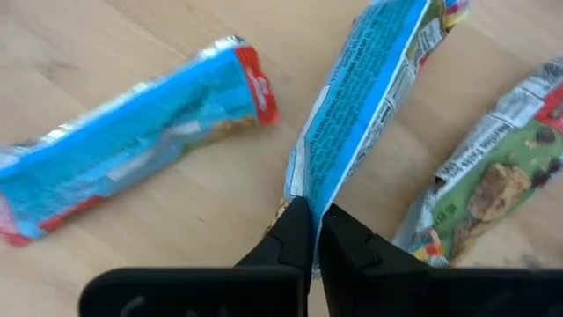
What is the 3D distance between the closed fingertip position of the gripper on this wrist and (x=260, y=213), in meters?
0.033

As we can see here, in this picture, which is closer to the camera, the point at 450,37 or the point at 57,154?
the point at 57,154

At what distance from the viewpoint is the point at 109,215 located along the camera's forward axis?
136mm

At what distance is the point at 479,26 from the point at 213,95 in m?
0.138

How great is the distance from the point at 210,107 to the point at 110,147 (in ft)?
0.145

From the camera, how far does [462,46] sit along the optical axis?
0.468 feet

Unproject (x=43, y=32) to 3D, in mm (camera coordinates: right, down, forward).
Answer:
(-120, -64, 141)

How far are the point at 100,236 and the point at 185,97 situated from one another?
0.081 metres

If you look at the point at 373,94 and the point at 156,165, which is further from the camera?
the point at 156,165

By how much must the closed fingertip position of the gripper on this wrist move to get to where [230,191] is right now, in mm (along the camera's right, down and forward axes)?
(-36, -4, 25)

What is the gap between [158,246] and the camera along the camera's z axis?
0.443ft

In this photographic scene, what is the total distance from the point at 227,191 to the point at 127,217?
5.0cm

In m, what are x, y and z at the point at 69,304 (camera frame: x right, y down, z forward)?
(-0.100, 0.067, 0.132)

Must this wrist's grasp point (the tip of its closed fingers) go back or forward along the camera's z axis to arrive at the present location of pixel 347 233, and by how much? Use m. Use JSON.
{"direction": "back", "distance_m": 0.034}

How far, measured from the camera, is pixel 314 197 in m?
0.096

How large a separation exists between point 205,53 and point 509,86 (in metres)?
0.146

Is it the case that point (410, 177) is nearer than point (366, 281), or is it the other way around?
point (366, 281)

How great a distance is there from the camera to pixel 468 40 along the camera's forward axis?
0.143m

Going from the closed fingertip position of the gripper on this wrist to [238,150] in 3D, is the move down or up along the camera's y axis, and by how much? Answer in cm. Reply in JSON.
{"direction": "up", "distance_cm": 2.4}

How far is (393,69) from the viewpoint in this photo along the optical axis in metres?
0.090

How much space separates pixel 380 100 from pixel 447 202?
57mm

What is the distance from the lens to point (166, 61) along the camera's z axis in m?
0.140

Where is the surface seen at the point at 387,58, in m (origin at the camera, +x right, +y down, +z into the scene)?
(0.034, -0.033, 0.092)

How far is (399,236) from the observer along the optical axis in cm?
12.6

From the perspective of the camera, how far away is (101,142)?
11.6 centimetres

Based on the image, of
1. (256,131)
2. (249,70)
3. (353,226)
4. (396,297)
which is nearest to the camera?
(396,297)

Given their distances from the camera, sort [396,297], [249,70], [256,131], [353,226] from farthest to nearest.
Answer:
[256,131]
[249,70]
[353,226]
[396,297]
